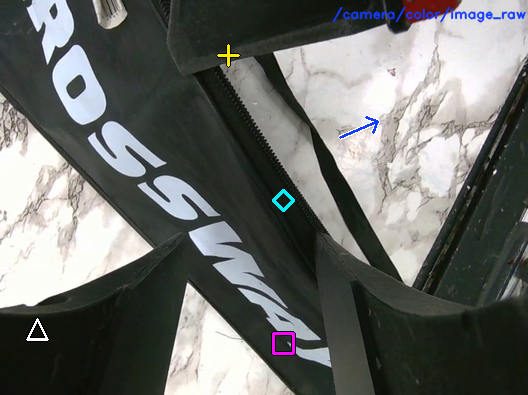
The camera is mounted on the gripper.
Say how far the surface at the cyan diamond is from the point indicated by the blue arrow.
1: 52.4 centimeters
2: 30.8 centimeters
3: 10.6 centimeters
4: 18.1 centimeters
4

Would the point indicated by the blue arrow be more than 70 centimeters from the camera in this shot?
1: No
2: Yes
1

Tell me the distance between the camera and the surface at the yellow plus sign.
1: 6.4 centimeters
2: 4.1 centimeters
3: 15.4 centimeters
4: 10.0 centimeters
4

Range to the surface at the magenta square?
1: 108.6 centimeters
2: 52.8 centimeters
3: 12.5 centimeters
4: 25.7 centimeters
4

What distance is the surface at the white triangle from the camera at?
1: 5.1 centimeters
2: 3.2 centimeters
1

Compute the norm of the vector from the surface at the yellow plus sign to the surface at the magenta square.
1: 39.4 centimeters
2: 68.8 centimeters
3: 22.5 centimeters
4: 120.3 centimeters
3

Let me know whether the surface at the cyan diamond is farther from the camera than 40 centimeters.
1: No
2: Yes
1

